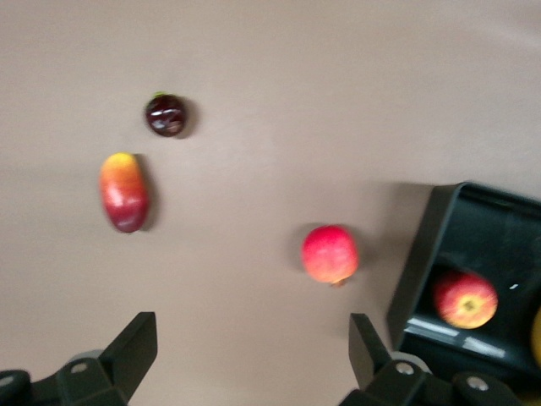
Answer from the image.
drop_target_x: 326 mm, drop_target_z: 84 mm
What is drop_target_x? The drop_target_x value is 326 mm.
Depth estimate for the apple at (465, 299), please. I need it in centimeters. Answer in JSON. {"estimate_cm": 40.7}
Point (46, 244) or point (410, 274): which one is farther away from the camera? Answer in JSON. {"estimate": "point (46, 244)"}
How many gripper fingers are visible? Two fingers.
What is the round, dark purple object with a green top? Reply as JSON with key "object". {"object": "mangosteen or eggplant-like fruit"}
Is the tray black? Yes, it's black.
